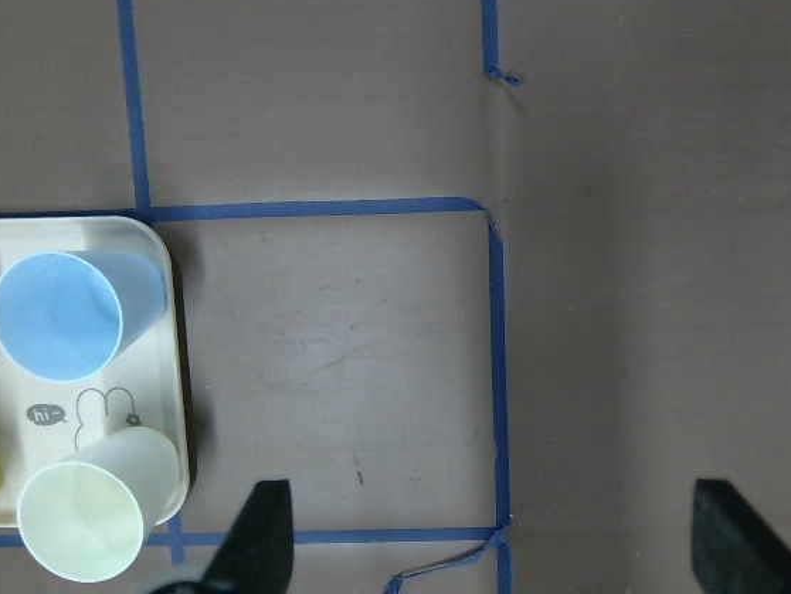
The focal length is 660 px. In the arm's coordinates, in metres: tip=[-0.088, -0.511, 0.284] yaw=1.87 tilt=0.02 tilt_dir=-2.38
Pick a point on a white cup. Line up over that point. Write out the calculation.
White cup: pixel (90, 509)
Where the gripper would land: (472, 299)
Gap right in the image ≈ -0.266 m
Gap up in the image ≈ -0.137 m
Image right, in the arm's axes = (cos(yaw), sin(yaw)) = (cos(1.87), sin(1.87)) = (-0.295, 0.956)
Image up, in the arm's axes = (-sin(yaw), cos(yaw)) = (-0.956, -0.295)
Move = gap right × image right + gap up × image up = -0.266 × (-0.295, 0.956) + (-0.137) × (-0.956, -0.295) = (0.209, -0.214) m
Goal = tip + move = (-0.088, -0.511) + (0.209, -0.214) = (0.121, -0.725) m
Distance to move = √(0.209² + (-0.214)²) = 0.299 m
Lined up to begin with (within 0.02 m)? 0.299 ≥ 0.02, so no
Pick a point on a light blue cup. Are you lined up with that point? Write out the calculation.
Light blue cup: pixel (70, 309)
Where the gripper would land: (472, 299)
Gap right in the image ≈ -0.268 m
Gap up in the image ≈ 0.003 m
Image right, in the arm's axes = (cos(yaw), sin(yaw)) = (cos(1.87), sin(1.87)) = (-0.295, 0.956)
Image up, in the arm's axes = (-sin(yaw), cos(yaw)) = (-0.956, -0.295)
Move = gap right × image right + gap up × image up = -0.268 × (-0.295, 0.956) + 0.003 × (-0.956, -0.295) = (0.076, -0.257) m
Goal = tip + move = (-0.088, -0.511) + (0.076, -0.257) = (-0.012, -0.768) m
Distance to move = √(0.076² + (-0.257)²) = 0.268 m
Lined up (within 0.02 m)? 0.268 ≥ 0.02, so no
